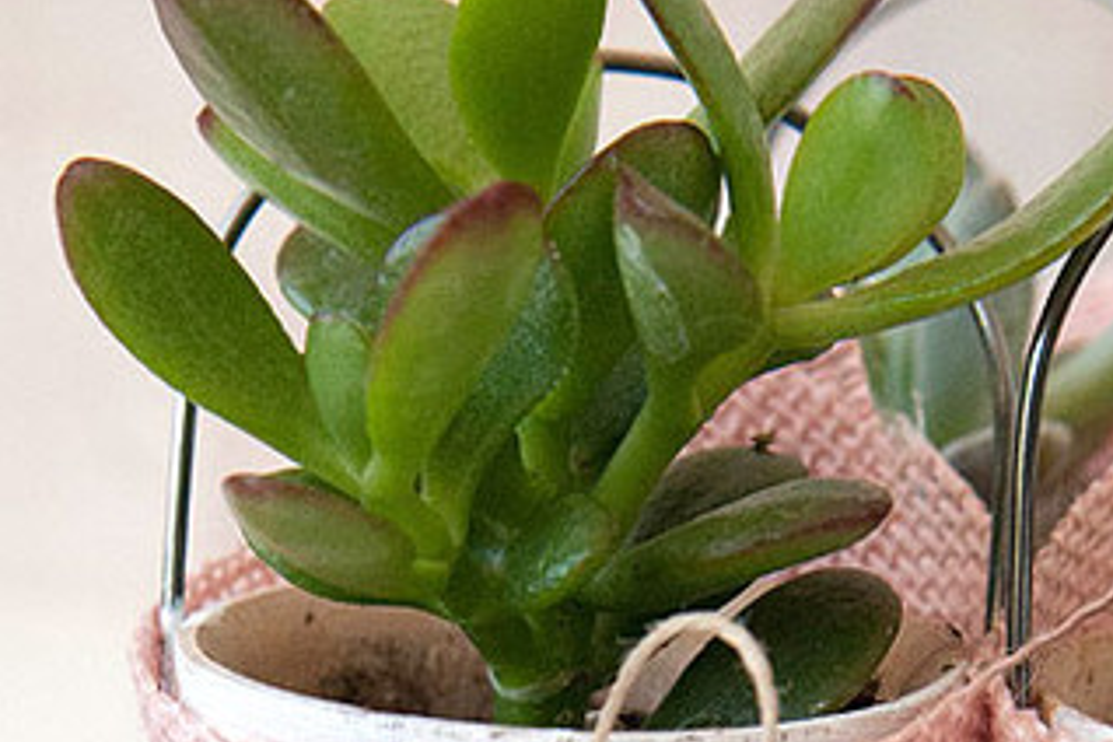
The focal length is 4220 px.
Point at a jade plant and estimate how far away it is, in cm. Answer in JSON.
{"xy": [551, 288], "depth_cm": 34.8}
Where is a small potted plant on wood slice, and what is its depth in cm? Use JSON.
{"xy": [512, 635], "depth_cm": 36.9}
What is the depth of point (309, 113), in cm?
34.8
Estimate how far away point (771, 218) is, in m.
0.355
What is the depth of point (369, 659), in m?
0.408
